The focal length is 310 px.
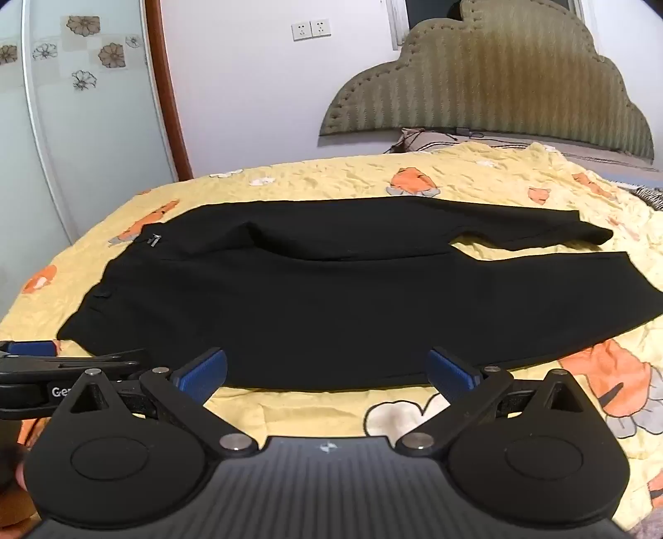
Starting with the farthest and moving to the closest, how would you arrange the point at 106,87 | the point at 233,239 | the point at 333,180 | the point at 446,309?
the point at 106,87 → the point at 333,180 → the point at 233,239 → the point at 446,309

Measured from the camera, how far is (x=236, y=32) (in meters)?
1.074

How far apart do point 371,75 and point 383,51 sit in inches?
5.44

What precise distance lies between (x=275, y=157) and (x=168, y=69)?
2.710 feet

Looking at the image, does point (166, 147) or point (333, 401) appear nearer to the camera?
point (333, 401)

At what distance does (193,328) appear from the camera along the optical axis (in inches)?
9.19

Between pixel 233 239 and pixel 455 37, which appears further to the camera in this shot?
pixel 455 37

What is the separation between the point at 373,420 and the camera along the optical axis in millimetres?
161

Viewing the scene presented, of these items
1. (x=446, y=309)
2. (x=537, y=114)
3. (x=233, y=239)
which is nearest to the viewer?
(x=446, y=309)

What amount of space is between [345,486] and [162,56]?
1.835 meters

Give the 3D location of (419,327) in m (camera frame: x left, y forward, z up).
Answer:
(-0.064, 0.217, -0.034)

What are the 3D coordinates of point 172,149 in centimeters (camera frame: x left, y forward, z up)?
(85.4, 137.4, 70.0)

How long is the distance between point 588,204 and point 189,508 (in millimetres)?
651

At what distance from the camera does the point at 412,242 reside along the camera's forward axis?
0.329m

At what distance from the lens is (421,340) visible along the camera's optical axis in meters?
0.208

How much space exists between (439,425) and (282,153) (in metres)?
1.537

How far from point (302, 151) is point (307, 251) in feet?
4.123

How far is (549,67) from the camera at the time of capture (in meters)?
0.847

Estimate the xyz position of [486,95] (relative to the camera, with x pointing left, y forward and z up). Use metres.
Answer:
(-0.672, 1.030, 0.804)

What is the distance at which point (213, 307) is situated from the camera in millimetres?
250

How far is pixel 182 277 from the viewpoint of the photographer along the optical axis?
29.7cm

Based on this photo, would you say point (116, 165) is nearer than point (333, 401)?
No

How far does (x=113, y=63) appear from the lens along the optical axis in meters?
0.835
